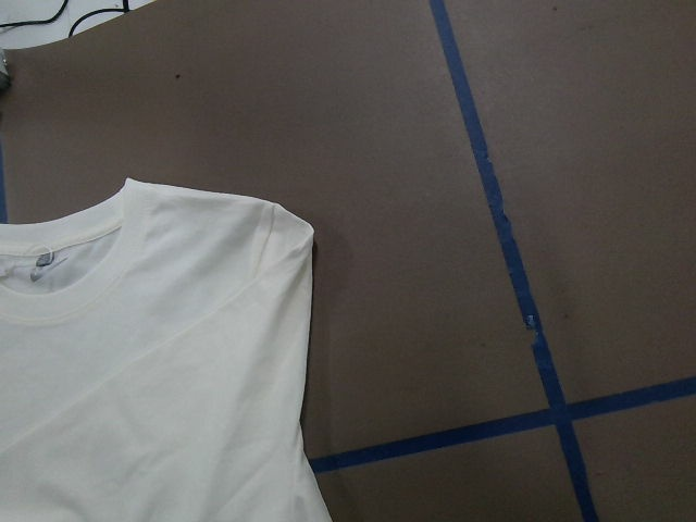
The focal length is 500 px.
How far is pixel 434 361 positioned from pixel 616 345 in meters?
0.113

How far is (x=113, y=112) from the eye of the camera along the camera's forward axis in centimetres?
42.8

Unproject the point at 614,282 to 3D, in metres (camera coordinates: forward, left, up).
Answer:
(0.319, -0.168, -0.014)

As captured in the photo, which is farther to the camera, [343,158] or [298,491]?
[343,158]

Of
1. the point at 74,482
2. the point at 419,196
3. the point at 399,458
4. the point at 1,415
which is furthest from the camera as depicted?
the point at 1,415

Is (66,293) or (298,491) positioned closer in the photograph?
(298,491)

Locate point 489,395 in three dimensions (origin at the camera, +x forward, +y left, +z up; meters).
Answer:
(0.326, -0.091, -0.088)

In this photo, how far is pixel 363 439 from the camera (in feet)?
1.115

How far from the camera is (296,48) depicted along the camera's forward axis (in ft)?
1.302

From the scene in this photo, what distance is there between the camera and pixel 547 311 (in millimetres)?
325

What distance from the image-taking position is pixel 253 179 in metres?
0.388

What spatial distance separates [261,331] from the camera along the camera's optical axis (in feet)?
1.203

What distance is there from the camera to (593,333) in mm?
317

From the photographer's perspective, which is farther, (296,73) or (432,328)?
(296,73)

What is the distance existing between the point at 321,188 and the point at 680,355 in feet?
0.845

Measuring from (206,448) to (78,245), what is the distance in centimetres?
19.8

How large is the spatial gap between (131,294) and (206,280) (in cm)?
6.5

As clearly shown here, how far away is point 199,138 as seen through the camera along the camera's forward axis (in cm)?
40.5

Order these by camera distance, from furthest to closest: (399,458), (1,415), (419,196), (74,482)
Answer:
(1,415) > (74,482) > (419,196) > (399,458)

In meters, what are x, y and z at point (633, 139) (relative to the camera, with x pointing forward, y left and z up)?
(0.329, -0.186, 0.078)

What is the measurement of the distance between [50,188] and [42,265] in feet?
0.221

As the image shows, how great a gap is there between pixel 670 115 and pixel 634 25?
0.068 meters

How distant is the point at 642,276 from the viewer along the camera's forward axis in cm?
31.5
